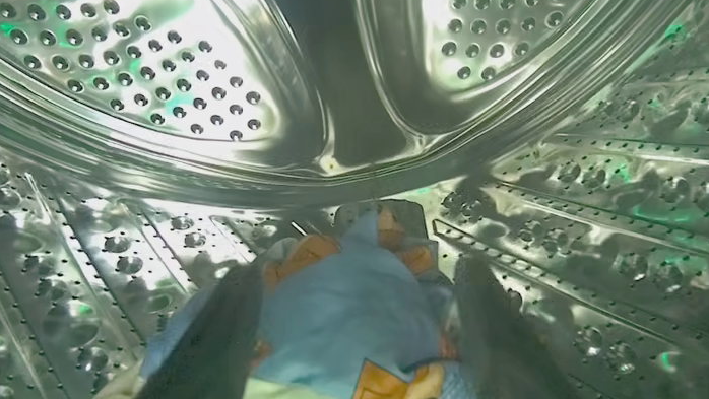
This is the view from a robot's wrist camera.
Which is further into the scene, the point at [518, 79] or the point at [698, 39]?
the point at [518, 79]

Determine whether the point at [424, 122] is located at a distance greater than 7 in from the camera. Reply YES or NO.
YES

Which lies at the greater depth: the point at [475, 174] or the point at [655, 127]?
the point at [475, 174]

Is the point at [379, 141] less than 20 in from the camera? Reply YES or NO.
YES

